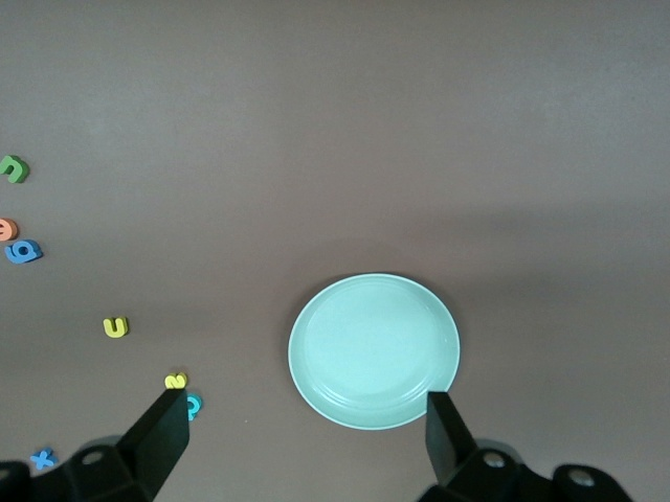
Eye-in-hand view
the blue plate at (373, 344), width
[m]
Best guess: 0.197 meters.

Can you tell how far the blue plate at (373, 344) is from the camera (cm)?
48.7 centimeters.

